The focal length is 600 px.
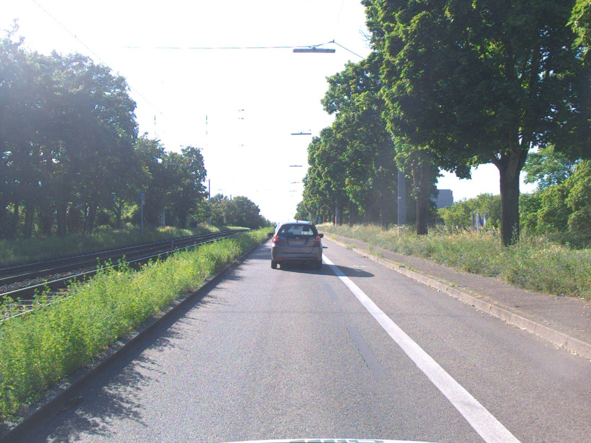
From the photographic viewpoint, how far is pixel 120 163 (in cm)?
5467

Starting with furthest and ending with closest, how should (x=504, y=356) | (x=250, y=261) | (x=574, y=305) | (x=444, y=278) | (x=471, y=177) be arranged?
(x=471, y=177) > (x=250, y=261) > (x=444, y=278) > (x=574, y=305) > (x=504, y=356)

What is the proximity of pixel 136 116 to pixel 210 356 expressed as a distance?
45352mm

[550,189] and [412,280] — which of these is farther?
[550,189]

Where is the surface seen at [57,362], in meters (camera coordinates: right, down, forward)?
(-2.04, 1.15, 5.15)

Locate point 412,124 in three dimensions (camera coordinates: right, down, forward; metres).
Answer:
(3.58, -2.83, 18.20)

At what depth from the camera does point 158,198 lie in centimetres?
7799

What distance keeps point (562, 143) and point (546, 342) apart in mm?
9752

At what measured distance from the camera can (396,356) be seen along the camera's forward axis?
6.94 meters

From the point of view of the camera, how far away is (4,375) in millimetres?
3782

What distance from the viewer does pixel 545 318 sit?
906 centimetres

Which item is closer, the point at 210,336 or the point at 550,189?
the point at 210,336

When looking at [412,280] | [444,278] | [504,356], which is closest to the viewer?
[504,356]

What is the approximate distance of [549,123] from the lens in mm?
15757

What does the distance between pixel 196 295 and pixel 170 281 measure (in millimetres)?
583

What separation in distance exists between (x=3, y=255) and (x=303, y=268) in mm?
10487

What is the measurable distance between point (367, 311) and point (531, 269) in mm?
5193

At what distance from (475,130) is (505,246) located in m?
3.83

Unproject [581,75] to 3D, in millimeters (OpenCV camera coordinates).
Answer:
(7776, -3775, 16080)

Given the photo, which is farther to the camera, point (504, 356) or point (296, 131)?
point (296, 131)

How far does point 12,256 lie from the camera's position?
21415 millimetres

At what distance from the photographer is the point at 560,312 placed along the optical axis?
957 centimetres

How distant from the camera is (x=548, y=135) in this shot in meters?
16.3
